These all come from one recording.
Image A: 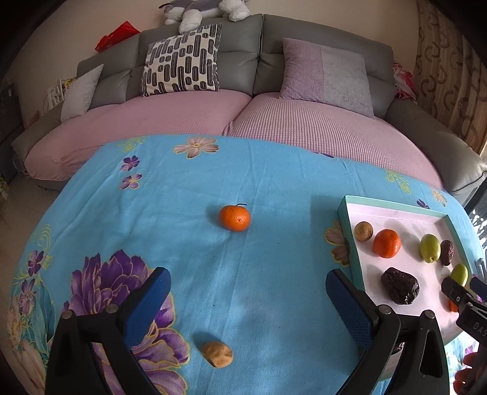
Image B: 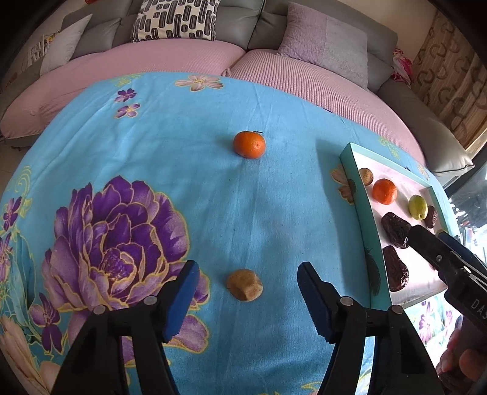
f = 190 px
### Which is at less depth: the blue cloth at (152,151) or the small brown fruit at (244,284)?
small brown fruit

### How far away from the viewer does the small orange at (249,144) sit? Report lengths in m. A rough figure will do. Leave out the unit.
0.19

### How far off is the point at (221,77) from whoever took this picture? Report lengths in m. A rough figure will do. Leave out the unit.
0.29

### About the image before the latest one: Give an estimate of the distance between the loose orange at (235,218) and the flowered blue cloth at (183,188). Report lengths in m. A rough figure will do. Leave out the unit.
0.10

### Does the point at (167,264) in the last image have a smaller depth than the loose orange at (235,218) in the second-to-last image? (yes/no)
yes

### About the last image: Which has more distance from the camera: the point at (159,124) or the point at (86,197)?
point at (159,124)

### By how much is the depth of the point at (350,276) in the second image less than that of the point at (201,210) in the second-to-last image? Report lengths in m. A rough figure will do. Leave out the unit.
0.08

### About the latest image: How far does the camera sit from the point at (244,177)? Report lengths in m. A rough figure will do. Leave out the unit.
0.19

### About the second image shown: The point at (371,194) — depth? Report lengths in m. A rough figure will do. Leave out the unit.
0.22

